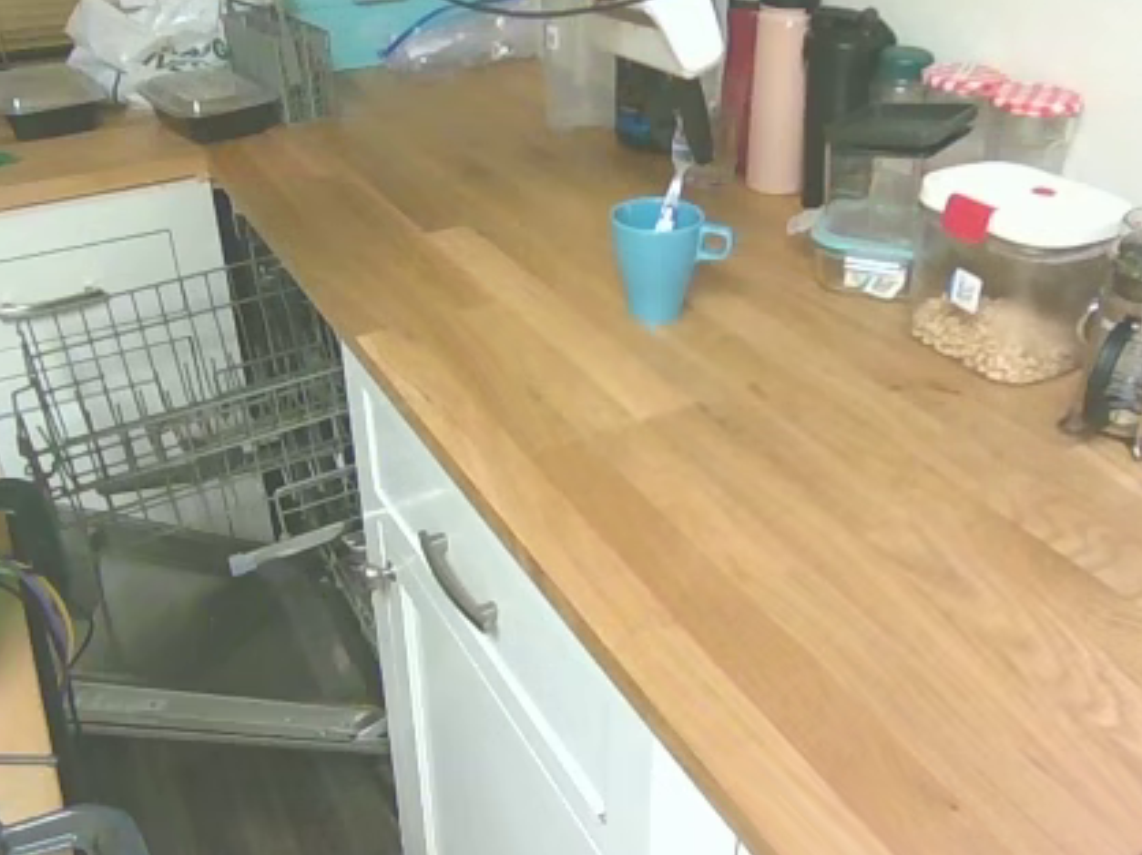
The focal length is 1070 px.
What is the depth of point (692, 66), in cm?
83.5
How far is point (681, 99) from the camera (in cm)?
90.0
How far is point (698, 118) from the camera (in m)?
0.916
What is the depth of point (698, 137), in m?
0.926
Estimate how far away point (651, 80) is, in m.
0.965
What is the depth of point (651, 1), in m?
0.815
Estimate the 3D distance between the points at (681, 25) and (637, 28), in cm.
7.3
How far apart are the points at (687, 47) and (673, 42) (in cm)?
1.2
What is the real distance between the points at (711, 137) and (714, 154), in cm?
1.6
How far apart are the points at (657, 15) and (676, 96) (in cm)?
10.2
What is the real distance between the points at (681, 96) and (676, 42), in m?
0.079
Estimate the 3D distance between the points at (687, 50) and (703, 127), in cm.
10.5
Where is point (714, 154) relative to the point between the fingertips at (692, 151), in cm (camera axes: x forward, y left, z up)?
-3.3, -1.5, -0.9
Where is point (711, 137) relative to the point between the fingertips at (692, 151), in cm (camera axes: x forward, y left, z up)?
-4.3, -1.1, 0.4
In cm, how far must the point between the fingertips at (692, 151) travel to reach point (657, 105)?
5.3
